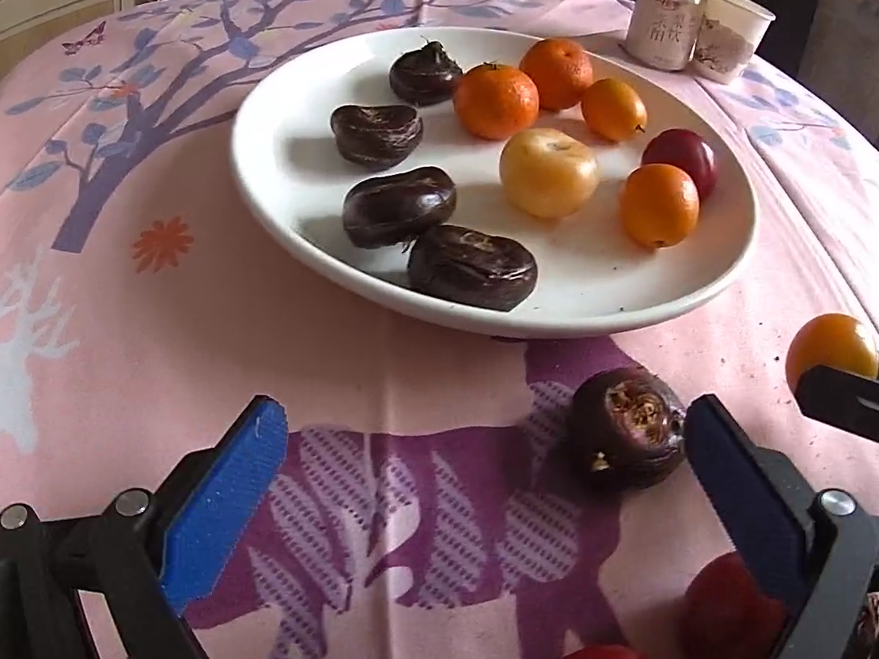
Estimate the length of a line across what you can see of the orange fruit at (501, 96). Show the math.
Physical span ≈ 4.3 cm
Edge pixels: (459, 119), (532, 80)
Span in pixels = √((532 - 459)² + (119 - 80)²) = 83 px
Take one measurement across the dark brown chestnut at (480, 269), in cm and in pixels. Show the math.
Physical span ≈ 4.1 cm
Edge pixels: (411, 252), (535, 283)
Span in pixels = √((535 - 411)² + (283 - 252)²) = 128 px
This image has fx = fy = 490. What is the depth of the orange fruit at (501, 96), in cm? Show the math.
Distance = focal length × physical span / span in pixels = 490 × 4.3 / 83 = 25.4 cm
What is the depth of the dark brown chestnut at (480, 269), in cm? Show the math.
Distance = focal length × physical span / span in pixels = 490 × 4.1 / 128 = 15.7 cm
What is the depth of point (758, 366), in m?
0.18
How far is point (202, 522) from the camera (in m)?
0.07
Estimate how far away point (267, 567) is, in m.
0.11
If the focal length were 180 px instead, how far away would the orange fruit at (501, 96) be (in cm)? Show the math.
Distance = focal length × physical span / span in pixels = 180 × 4.3 / 83 = 9.3 cm
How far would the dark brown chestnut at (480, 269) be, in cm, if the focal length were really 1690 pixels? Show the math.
Distance = focal length × physical span / span in pixels = 1690 × 4.1 / 128 = 54.1 cm
